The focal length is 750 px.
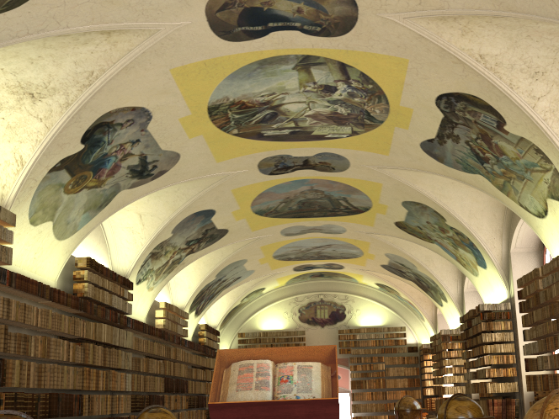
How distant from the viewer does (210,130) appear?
16.5 metres

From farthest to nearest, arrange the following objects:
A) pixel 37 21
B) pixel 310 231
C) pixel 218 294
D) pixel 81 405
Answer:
pixel 218 294
pixel 310 231
pixel 81 405
pixel 37 21

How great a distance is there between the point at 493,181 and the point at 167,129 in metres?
7.21

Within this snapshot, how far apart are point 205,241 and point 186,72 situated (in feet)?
38.0

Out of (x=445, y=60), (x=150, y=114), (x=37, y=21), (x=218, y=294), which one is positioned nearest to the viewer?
(x=37, y=21)

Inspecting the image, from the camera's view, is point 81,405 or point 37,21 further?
point 81,405

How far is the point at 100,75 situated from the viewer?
1276 cm

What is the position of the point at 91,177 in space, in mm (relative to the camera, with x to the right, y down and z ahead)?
(-3855, -660, 15644)

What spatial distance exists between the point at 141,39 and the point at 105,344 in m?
9.30

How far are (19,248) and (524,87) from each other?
9881mm

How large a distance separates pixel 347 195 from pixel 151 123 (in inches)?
347

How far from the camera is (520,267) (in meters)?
20.4

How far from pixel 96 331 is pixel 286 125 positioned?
654cm

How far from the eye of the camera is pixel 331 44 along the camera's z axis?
515 inches

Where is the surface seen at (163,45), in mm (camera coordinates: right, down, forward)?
(-1897, -2708, 12532)

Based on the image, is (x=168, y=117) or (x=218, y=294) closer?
(x=168, y=117)

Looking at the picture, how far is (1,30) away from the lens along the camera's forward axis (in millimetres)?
10423

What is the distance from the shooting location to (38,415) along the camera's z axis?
14.1 meters

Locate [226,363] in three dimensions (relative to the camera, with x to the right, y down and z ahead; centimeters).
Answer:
(-53, 156, 760)

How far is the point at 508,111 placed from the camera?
1327 cm

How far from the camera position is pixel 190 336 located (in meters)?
31.9

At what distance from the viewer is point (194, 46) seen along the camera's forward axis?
12.8 m
